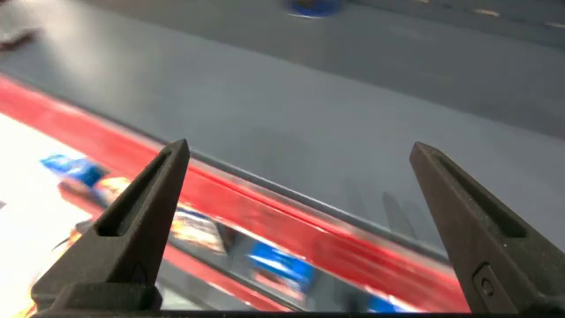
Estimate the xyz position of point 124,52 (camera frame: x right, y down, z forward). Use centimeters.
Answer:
(-15.2, -10.2, 27.7)

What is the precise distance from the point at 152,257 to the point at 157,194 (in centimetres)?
1.8

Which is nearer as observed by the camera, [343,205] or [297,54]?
[343,205]

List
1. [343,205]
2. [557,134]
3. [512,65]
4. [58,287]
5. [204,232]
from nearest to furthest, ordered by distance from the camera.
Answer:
[58,287] < [343,205] < [557,134] < [512,65] < [204,232]

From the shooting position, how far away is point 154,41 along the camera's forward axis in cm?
28.8

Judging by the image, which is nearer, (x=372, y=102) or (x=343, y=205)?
(x=343, y=205)

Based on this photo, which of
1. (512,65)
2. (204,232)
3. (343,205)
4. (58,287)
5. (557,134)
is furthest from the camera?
(204,232)

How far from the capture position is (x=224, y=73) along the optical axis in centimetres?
25.9

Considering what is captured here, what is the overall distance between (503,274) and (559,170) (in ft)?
0.609

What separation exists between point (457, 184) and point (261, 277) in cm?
38.8

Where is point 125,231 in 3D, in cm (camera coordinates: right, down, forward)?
(-4.2, 2.0, 7.7)

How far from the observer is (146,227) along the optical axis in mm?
81

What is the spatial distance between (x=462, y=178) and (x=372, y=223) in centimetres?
8.3

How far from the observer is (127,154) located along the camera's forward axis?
8.91 inches

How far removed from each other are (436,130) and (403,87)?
51 mm

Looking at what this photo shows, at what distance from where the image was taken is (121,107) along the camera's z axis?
0.763ft

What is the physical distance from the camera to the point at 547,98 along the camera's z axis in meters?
0.238

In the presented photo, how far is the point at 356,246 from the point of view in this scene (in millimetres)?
176

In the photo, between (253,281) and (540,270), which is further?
(253,281)

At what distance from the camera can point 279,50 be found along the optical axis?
280 mm

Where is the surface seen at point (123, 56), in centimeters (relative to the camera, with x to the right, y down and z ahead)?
(-15.1, -9.7, 27.4)

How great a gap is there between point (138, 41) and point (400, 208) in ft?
0.940

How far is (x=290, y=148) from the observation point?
207mm
